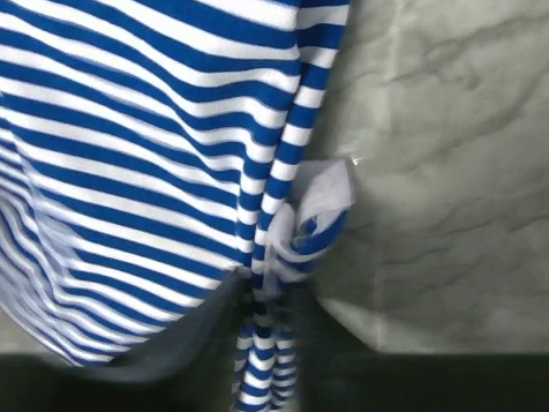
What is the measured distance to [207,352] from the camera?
8.8 centimetres

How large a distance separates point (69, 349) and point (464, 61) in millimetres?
237

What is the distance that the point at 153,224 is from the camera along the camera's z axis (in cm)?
16.6

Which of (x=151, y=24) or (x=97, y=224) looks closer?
(x=151, y=24)

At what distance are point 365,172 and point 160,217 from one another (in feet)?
0.255

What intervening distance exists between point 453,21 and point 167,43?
6.9cm

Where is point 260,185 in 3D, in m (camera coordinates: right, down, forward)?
(-0.004, -0.006, 0.126)

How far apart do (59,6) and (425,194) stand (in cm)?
11.7

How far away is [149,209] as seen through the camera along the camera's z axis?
0.537 ft

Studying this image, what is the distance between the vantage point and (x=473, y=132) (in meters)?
0.103

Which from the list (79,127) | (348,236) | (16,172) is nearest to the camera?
(348,236)

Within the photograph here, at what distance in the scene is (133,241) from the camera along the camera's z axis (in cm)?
17.4

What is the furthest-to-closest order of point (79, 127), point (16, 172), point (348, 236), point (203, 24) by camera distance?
point (16, 172), point (79, 127), point (348, 236), point (203, 24)

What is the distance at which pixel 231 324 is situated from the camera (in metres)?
0.123

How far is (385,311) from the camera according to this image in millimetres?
138

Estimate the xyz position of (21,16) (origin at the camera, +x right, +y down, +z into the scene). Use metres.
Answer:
(-0.079, -0.059, 0.144)

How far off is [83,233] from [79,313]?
5.9cm

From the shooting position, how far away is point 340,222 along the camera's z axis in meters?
0.124

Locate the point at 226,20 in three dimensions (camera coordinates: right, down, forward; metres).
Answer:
(-0.011, -0.044, 0.108)

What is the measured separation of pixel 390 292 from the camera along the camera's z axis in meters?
0.134

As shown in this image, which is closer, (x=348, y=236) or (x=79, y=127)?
(x=348, y=236)

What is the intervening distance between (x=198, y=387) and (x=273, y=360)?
0.232ft

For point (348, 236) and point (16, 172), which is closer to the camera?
point (348, 236)
